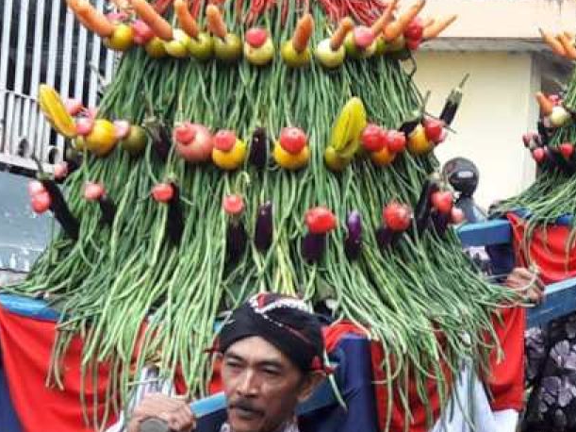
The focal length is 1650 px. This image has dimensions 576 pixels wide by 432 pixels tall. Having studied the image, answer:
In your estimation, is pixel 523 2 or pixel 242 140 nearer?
pixel 242 140

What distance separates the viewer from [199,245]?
4.34m

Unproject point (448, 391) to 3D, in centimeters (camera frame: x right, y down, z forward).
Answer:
(43, 47, 436)

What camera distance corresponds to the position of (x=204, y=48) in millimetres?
4457

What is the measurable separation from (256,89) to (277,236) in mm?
437

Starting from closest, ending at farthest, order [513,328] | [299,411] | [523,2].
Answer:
[299,411] → [513,328] → [523,2]

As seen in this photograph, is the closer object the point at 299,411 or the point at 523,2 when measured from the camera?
the point at 299,411

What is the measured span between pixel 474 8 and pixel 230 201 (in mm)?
10096

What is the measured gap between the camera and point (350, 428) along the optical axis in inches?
166

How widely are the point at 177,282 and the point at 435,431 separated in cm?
83

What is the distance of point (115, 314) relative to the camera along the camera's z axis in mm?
4227

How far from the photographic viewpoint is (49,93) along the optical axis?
4515 mm

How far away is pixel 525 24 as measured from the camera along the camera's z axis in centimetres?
1396

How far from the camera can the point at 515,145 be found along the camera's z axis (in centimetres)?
1445

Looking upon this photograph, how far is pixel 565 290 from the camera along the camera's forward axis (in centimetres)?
522

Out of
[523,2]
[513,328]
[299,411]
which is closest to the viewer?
[299,411]

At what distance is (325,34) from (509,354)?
1113 mm

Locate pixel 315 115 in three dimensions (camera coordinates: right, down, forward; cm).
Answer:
(7, -27, 446)

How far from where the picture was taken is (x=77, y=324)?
14.0 feet

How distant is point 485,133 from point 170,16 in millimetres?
10211

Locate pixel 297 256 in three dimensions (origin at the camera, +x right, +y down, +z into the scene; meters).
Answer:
(0.02, 0.10, 4.32)

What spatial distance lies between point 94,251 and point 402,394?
0.98m

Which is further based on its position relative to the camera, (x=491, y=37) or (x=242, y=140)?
(x=491, y=37)
